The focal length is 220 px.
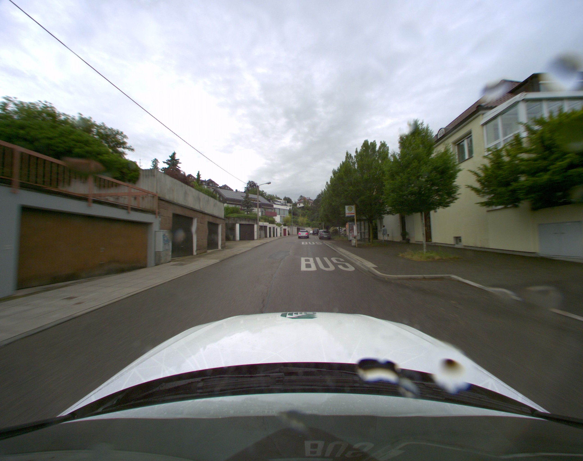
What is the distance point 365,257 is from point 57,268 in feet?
36.1

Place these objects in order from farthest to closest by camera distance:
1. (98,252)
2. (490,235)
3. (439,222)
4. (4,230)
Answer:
(439,222)
(490,235)
(98,252)
(4,230)

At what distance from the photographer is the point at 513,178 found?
804cm

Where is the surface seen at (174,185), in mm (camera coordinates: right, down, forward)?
(-6515, -2319, 11712)

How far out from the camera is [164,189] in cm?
1090

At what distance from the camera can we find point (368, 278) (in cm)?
700

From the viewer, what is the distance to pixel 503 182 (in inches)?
319

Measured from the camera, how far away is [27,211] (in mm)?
5547

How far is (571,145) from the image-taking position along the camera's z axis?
20.5 ft

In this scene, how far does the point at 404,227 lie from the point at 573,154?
45.7 ft

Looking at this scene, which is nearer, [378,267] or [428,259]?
[378,267]

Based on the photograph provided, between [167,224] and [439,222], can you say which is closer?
[167,224]

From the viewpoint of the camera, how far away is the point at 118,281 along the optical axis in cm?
653

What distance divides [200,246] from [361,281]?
11370 millimetres

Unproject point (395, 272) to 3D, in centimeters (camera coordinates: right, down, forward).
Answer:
(333, 143, 726)

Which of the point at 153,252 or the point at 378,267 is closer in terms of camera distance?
the point at 378,267

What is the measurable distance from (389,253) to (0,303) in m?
14.0

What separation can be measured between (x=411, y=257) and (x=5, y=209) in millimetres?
13442

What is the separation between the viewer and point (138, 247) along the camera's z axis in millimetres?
9242

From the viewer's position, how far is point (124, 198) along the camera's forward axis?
832 centimetres

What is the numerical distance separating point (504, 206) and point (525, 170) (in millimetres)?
2141

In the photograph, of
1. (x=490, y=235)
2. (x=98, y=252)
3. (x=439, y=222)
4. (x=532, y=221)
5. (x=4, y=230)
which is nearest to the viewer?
(x=4, y=230)

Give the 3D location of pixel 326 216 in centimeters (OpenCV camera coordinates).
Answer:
(487, -200, 3409)
